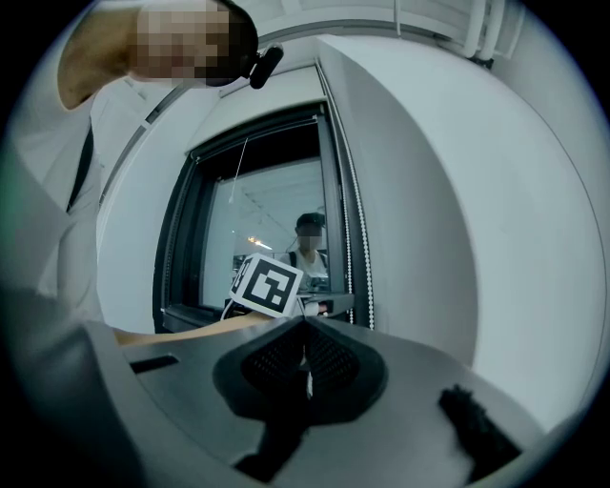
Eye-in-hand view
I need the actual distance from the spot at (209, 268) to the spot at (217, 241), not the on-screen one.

It's about 5.6 inches.

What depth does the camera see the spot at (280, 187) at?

24.2 inches from the camera.

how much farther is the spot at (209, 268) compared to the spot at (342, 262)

That's about 12.7 inches.

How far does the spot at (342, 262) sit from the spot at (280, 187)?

Close to 18.4 inches.

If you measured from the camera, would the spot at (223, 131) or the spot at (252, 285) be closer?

The spot at (252, 285) is closer to the camera.

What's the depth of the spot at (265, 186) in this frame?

The camera is 25.1 inches from the spot at (265, 186).

